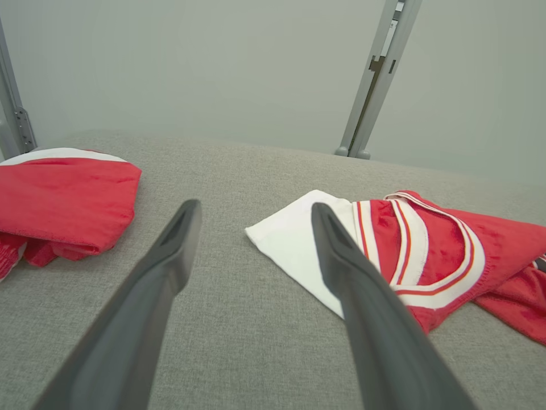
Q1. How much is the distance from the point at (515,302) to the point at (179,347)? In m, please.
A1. 0.282 m

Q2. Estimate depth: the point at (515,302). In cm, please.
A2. 25.3 cm

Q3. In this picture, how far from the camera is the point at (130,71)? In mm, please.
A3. 706 mm

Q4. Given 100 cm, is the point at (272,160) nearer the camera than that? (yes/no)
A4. yes

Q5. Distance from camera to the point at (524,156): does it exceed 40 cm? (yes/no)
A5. yes

